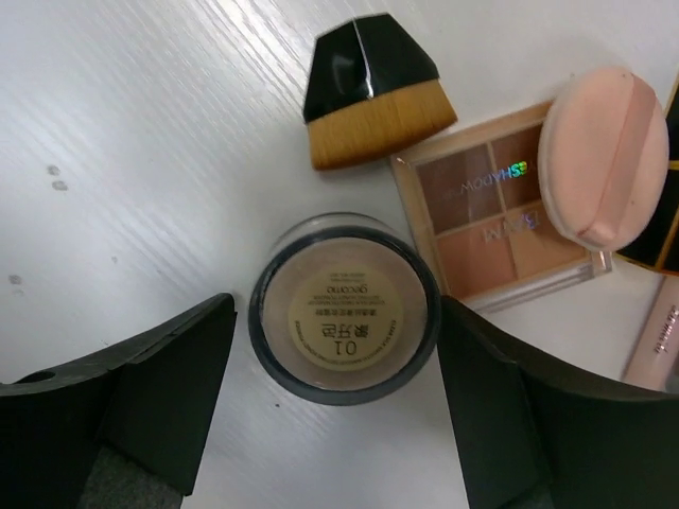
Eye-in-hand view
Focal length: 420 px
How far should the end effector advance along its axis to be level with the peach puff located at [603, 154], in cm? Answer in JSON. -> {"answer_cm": 2.4}
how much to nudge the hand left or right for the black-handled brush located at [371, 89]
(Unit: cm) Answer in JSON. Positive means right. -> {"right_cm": 1.2}
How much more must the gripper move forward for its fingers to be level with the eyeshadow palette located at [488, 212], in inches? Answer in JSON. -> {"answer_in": 0.9}
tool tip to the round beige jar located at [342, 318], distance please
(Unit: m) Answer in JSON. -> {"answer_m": 0.030}
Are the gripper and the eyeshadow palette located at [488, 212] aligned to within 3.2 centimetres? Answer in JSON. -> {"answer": false}
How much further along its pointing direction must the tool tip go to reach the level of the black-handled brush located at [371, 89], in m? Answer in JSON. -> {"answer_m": 0.029}
